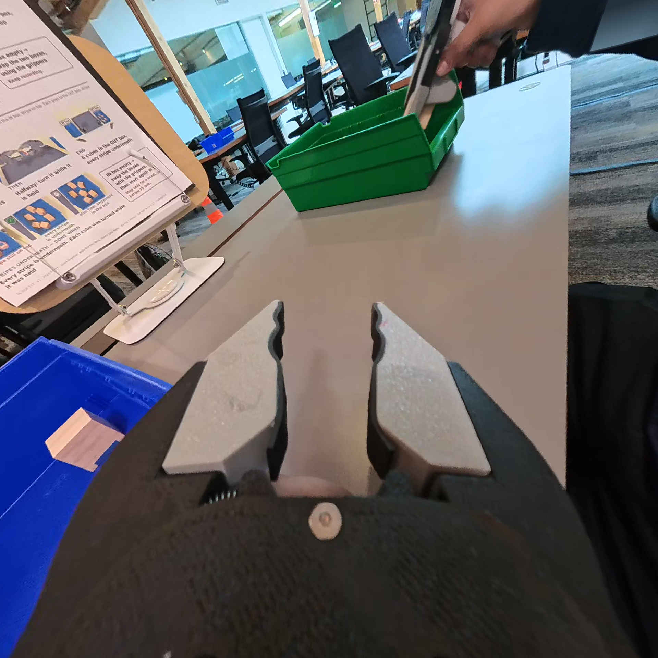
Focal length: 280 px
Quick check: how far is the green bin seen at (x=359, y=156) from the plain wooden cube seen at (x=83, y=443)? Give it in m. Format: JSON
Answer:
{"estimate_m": 0.490}
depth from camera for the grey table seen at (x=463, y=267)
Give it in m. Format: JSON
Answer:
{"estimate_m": 0.275}
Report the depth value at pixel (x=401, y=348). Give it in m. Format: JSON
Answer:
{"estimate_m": 0.099}
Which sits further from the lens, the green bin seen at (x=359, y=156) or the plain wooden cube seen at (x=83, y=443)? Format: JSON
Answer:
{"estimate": "green bin"}
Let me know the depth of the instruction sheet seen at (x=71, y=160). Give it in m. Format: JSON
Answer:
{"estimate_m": 0.356}
